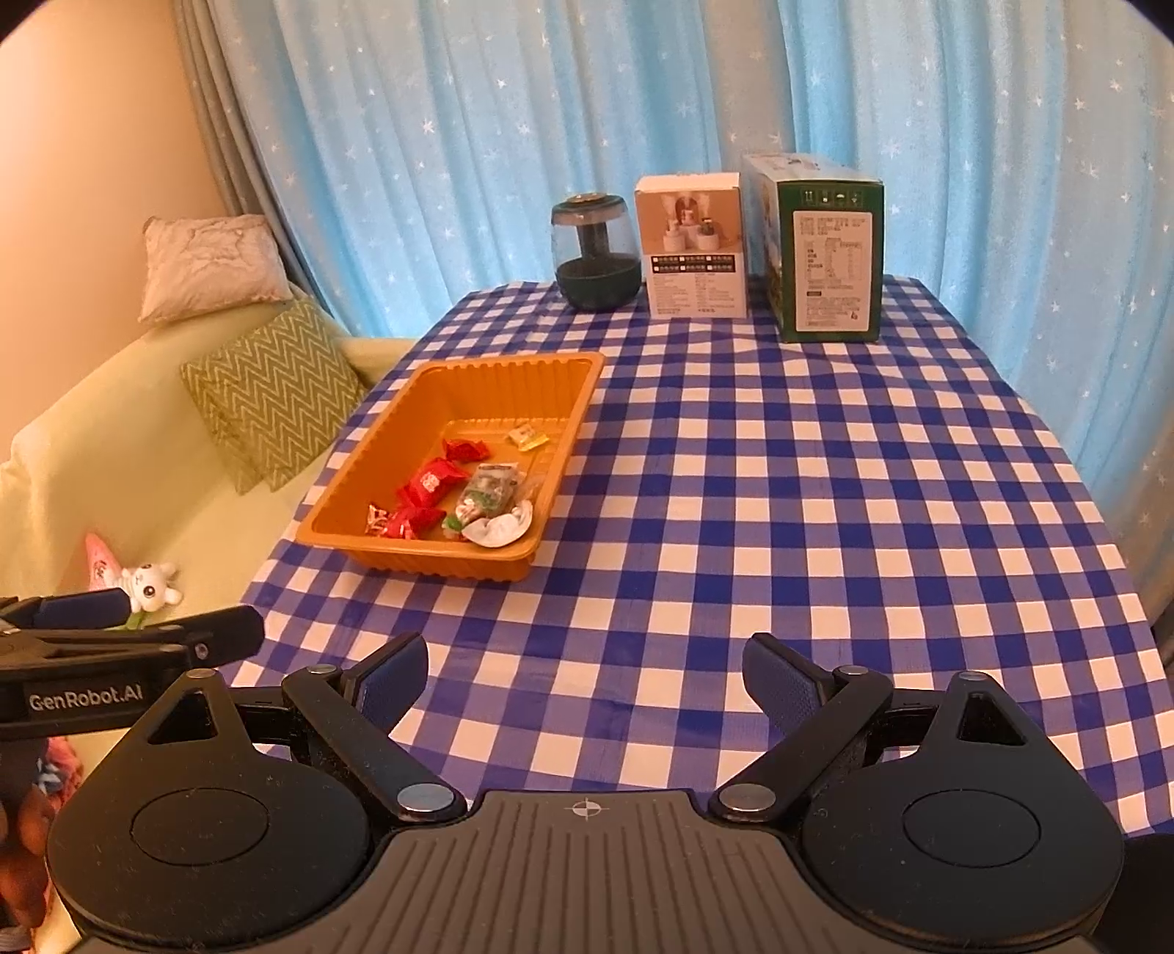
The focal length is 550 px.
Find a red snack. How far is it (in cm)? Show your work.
Pixel: (467, 452)
Endpoints: (444, 450), (489, 450)
Apparent size = 489 − 444 = 45 px
Real size ≈ 4.6 cm
Depth = focal length × real size / apparent size = 550 × 4.6 / 45 = 56.2 cm
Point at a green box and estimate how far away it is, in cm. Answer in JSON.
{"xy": [821, 213], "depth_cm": 50.1}
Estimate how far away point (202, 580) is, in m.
0.995
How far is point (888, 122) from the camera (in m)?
0.583
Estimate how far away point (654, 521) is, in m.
0.448
